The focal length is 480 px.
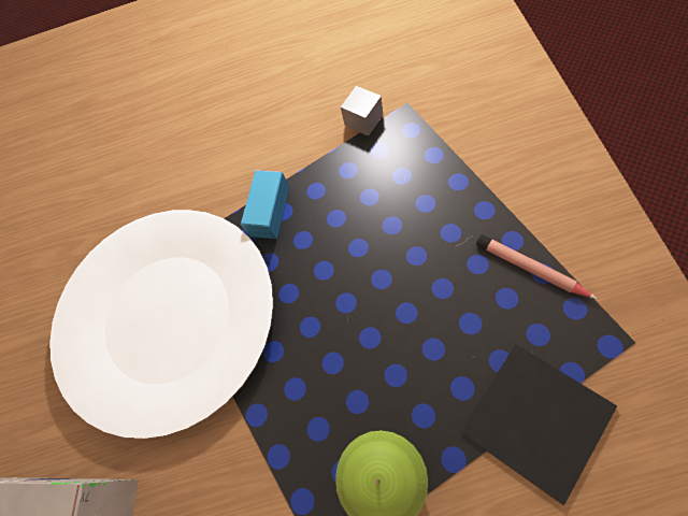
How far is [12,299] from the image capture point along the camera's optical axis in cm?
51.2

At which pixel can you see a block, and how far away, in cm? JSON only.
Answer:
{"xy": [266, 204], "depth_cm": 47.3}

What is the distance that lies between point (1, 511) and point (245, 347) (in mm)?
209

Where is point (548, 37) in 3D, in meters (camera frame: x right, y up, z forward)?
(0.567, 0.612, 1.342)

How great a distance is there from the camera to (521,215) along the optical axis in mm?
463

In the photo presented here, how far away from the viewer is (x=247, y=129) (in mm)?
552

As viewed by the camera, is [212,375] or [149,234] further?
[149,234]

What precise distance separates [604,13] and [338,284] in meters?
1.342

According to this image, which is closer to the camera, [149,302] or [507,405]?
[507,405]

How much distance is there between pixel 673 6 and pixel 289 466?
5.135 ft

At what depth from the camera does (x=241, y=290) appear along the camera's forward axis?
0.465m

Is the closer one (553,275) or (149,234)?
(553,275)

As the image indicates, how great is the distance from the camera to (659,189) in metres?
1.126

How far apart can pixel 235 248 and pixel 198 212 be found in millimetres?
60

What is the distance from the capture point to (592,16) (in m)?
1.346

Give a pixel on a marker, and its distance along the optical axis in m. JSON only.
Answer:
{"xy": [532, 266], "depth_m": 0.430}

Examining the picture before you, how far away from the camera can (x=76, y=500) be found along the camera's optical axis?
1.144ft

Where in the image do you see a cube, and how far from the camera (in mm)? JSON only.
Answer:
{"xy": [362, 111], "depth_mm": 498}

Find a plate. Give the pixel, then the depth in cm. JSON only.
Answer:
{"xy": [161, 324], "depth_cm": 47.0}

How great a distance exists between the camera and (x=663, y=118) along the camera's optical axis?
1.194 m

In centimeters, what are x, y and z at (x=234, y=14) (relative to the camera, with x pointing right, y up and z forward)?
(-14.1, 31.6, 62.8)
